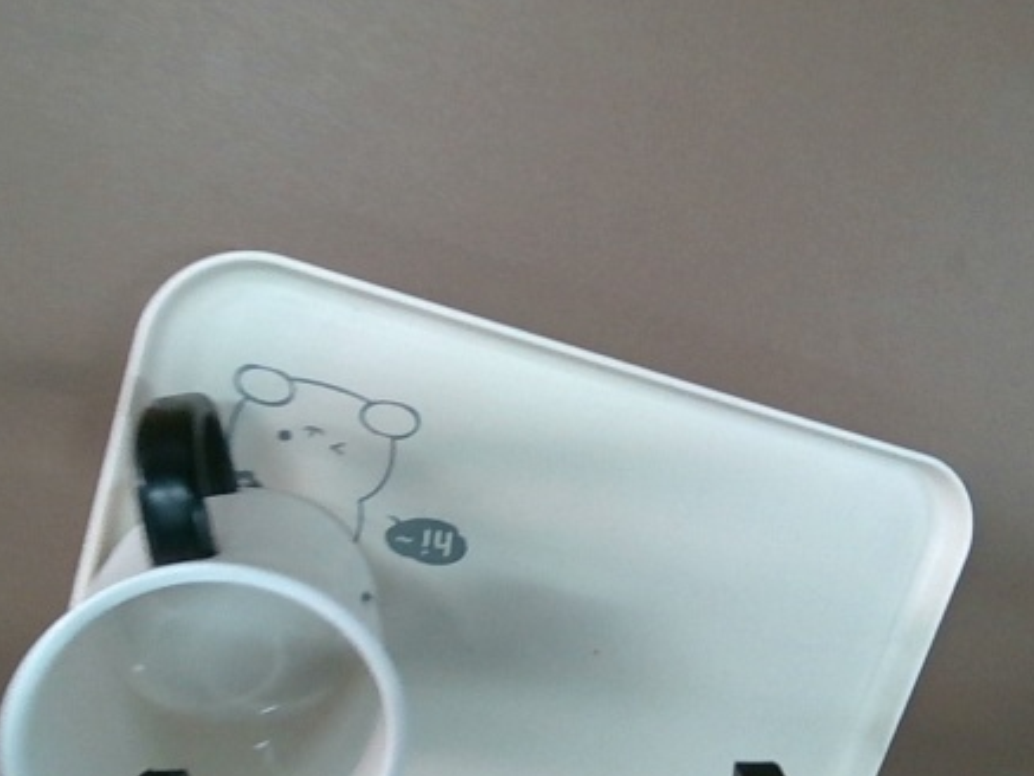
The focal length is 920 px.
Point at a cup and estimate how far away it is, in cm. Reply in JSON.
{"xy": [221, 656], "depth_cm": 30.5}
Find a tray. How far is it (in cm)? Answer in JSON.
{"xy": [651, 583], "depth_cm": 33.7}
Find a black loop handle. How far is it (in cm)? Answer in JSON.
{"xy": [183, 460], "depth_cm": 22.3}
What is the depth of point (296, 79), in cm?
27.4
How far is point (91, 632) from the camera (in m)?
0.249
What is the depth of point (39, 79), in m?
0.259
